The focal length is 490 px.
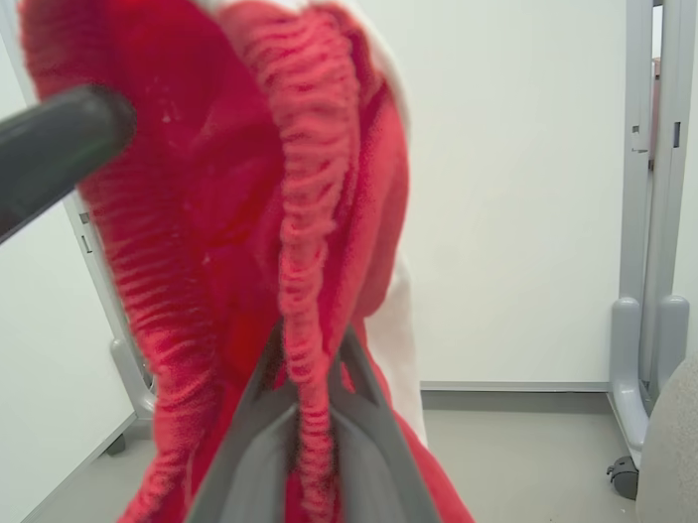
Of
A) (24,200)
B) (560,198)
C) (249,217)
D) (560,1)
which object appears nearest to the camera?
(24,200)

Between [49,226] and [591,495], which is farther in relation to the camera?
[49,226]

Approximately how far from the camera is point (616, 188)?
0.77 meters

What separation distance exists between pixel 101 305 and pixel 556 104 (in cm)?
86.3

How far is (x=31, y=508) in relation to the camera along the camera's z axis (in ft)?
2.39

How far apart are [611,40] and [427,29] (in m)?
0.25

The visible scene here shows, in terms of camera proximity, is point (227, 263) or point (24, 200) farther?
point (227, 263)

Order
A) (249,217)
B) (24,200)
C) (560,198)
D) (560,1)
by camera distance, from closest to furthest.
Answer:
(24,200)
(249,217)
(560,1)
(560,198)

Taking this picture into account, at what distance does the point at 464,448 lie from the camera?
86.3cm

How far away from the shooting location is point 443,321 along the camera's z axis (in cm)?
89.8

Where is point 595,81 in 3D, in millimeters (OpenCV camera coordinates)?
(341, -250, 731)

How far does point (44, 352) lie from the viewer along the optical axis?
78.4 cm

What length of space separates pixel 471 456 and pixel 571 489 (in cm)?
15.8

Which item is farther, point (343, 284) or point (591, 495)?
point (591, 495)

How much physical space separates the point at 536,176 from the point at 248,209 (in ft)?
2.46

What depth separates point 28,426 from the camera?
74.0 cm

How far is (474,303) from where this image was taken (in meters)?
0.88

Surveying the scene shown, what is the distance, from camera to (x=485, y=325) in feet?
2.90

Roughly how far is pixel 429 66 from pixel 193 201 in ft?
2.40

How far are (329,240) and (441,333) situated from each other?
849mm

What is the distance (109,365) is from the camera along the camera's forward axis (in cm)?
92.6

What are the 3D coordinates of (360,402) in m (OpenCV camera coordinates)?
(0.002, 0.024, 0.081)

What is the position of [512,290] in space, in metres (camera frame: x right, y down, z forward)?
(0.272, 0.051, 0.852)
